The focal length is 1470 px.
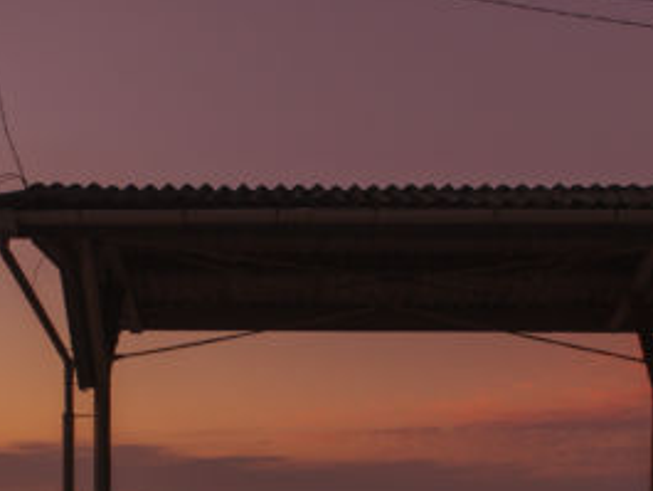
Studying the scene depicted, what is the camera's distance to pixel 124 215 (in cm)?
958

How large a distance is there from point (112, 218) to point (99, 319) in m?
1.34

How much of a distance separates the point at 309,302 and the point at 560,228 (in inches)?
124

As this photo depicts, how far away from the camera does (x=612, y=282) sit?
12.1m

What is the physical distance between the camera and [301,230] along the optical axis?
32.1 ft

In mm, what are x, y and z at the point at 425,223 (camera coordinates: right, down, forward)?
(648, -146, 9770)

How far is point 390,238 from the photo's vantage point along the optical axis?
9912 millimetres

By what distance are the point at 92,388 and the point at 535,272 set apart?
361 cm

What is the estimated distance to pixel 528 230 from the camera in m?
9.98

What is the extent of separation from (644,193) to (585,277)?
168 cm

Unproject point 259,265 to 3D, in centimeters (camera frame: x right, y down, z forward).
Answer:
(-52, 15, 1144)

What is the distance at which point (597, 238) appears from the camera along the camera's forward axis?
1007 cm

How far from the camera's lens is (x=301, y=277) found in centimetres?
1180

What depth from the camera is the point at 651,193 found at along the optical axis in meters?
10.4

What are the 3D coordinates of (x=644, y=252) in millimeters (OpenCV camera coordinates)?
(2411, 58, 11321)

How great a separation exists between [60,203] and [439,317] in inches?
144

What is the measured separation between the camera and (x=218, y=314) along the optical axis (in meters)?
12.8

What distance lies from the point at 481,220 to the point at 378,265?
196 cm
